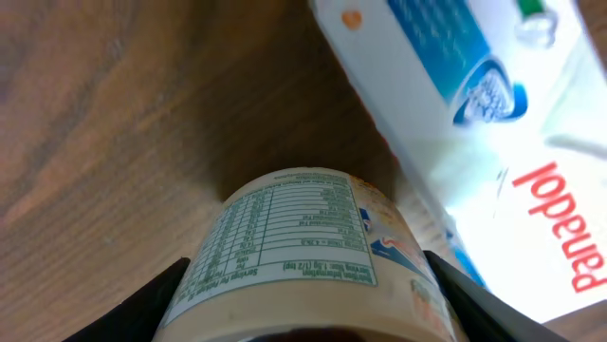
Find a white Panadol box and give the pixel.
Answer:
(541, 180)

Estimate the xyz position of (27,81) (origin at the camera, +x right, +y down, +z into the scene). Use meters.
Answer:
(-0.098, -0.032, 0.110)

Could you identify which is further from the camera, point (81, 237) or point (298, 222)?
point (81, 237)

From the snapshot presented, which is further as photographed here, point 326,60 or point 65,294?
point 65,294

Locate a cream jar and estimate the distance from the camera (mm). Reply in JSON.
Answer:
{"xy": [299, 241], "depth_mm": 68}

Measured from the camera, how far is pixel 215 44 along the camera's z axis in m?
0.101

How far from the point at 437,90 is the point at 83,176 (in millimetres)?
131

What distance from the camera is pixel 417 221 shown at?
0.116 meters

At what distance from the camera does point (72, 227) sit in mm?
128

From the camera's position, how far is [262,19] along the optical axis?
0.098 m

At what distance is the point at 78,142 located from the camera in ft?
0.380

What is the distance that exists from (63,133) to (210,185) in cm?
5.9

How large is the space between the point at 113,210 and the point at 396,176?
0.368ft

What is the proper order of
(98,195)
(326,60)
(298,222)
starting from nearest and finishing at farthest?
1. (298,222)
2. (326,60)
3. (98,195)

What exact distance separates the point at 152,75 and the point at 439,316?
11.0 cm

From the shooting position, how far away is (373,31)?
8.4 centimetres

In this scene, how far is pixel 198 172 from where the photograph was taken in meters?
0.116

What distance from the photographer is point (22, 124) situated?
0.378 feet

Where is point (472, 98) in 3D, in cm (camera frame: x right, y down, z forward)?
(4.9, -2.0, 8.6)
